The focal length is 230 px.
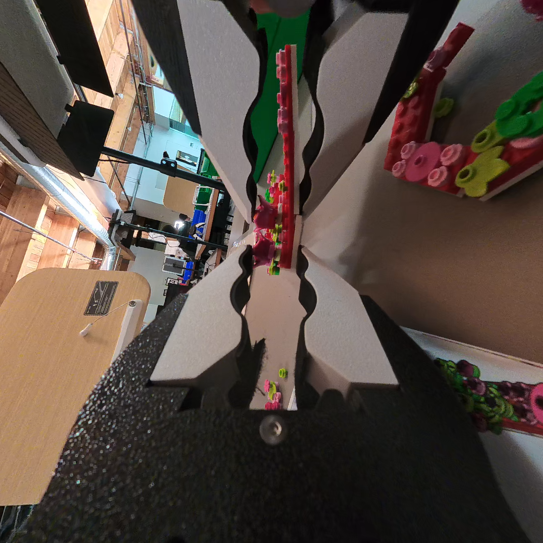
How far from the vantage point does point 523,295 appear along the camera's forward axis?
2.82 inches

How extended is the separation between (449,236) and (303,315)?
11.8 centimetres

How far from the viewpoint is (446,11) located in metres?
0.068

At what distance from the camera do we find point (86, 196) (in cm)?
437.0

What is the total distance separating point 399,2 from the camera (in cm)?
6.8

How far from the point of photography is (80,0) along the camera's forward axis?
0.361 metres

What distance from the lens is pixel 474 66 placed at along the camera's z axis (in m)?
0.100

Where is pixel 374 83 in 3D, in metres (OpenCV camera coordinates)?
(0.038, -0.069, 0.083)

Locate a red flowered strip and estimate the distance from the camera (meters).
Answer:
(289, 164), 0.126 meters

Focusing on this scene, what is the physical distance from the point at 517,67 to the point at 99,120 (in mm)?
690

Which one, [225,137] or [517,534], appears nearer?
[517,534]

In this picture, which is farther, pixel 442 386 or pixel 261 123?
pixel 261 123

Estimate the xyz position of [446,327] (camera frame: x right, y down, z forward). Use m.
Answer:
(0.069, 0.022, 0.090)

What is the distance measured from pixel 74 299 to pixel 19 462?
23.6 centimetres

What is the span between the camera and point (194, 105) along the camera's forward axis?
0.293ft

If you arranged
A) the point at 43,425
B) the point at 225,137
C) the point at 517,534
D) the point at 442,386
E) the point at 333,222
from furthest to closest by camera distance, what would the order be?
the point at 43,425 > the point at 333,222 > the point at 225,137 > the point at 442,386 > the point at 517,534

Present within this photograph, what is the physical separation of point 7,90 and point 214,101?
401 mm

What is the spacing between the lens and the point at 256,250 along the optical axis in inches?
5.20
